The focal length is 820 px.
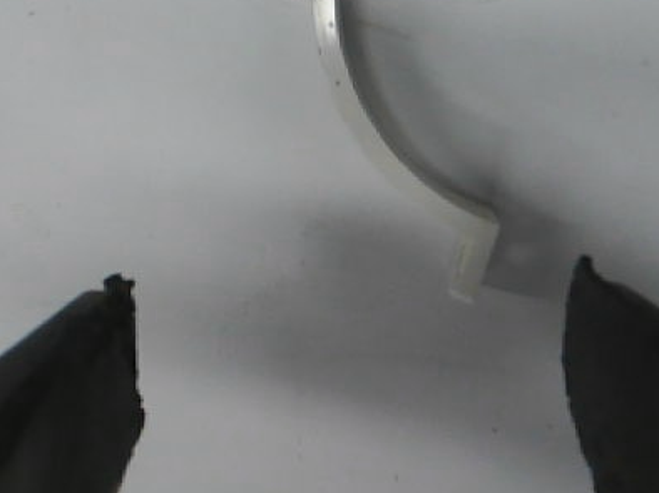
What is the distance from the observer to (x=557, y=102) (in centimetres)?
20.4

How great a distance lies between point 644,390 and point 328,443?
0.139 metres

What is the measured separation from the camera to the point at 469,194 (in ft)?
0.695

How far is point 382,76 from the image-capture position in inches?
8.13

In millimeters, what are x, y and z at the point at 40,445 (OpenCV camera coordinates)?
(-30, 21, 90)

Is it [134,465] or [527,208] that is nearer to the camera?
[527,208]

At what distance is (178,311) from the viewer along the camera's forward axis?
224mm

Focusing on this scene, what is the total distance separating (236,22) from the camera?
0.206 meters

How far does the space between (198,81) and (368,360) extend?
8.6cm

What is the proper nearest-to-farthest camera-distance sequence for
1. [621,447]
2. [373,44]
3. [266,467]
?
[621,447]
[373,44]
[266,467]

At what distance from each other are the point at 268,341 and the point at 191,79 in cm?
7.3

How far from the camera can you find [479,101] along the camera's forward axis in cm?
20.6

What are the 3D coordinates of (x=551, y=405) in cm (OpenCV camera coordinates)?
(5.8, 4.1, 22.2)

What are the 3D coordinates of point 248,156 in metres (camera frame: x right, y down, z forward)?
(-0.021, -0.024, 0.213)

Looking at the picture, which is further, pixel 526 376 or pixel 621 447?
pixel 526 376

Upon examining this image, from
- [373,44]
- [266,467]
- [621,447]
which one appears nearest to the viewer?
[621,447]

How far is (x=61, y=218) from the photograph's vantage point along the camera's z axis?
0.221 m

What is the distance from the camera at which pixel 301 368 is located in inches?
8.86

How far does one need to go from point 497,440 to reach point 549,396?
0.018 metres

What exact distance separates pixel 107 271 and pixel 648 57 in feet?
0.494

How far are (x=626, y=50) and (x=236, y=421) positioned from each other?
0.141 meters

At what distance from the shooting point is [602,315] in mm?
113

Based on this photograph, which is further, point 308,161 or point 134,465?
point 134,465
